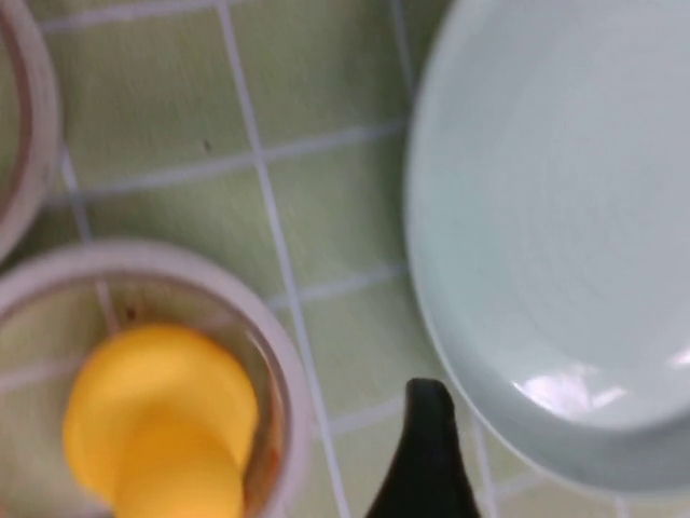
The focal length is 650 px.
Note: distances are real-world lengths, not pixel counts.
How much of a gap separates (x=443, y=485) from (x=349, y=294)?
0.364ft

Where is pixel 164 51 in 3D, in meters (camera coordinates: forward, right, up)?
(0.168, -0.045, 0.056)

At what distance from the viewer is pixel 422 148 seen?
191mm

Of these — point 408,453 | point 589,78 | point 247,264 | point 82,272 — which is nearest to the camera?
point 408,453

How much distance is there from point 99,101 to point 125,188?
22 millimetres

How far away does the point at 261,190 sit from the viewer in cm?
17.8

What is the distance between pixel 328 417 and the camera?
190 mm

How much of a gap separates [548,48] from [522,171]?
0.038m

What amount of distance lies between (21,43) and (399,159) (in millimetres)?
100

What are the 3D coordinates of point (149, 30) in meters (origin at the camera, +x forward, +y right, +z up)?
(0.167, -0.049, 0.060)

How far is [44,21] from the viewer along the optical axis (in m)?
0.158

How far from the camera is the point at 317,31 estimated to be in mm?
179

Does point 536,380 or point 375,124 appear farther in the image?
point 536,380

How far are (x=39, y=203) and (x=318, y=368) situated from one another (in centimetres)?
8.5

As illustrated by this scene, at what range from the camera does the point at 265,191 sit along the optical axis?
0.586 ft

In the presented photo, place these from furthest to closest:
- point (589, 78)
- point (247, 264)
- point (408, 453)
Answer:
point (589, 78) → point (247, 264) → point (408, 453)

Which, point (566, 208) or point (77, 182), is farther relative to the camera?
point (566, 208)

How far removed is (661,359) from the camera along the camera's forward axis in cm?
22.2

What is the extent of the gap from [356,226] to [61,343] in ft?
0.275

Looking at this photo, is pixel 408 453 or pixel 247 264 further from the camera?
pixel 247 264

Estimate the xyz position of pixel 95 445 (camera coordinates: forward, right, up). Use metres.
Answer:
(0.151, -0.057, -0.041)

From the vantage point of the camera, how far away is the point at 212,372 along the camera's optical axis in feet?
0.502

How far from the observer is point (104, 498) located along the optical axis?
6.12 inches
